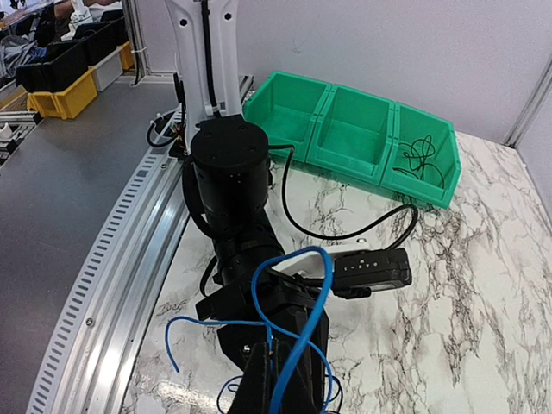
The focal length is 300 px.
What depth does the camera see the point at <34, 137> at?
534 mm
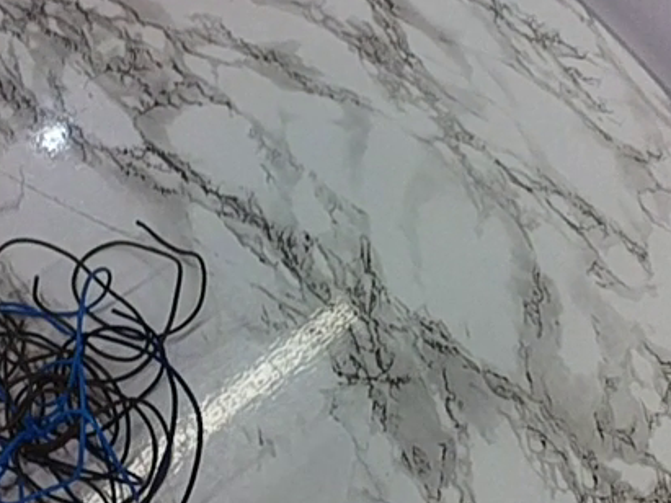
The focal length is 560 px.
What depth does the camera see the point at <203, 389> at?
242 mm
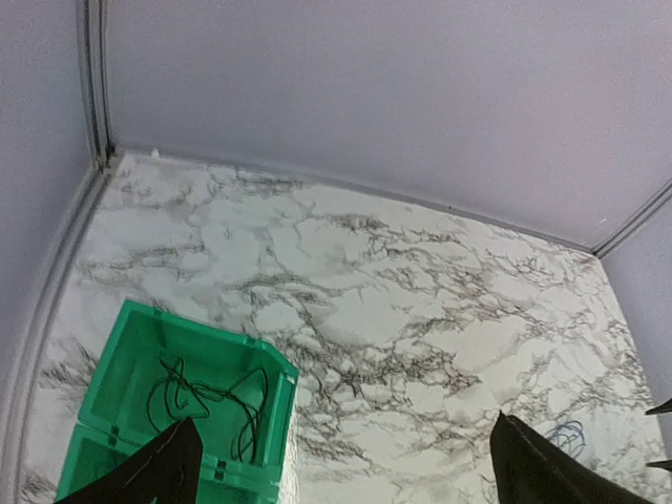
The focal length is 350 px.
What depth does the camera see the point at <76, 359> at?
295 mm
